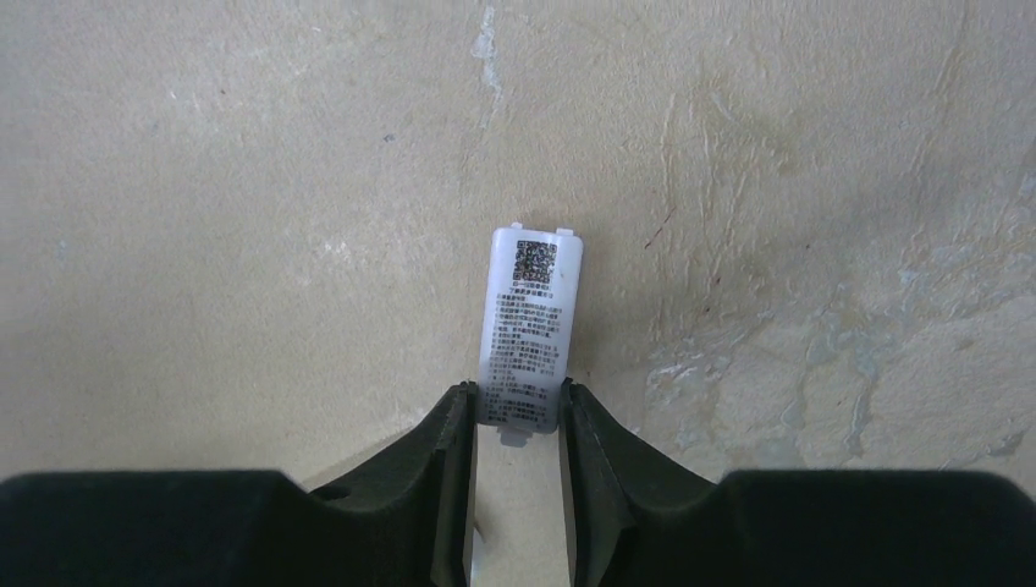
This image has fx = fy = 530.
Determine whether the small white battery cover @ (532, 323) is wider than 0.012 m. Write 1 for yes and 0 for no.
1
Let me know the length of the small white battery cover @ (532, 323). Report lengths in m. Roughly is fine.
0.05 m
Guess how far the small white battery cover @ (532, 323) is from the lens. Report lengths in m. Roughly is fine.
0.14 m
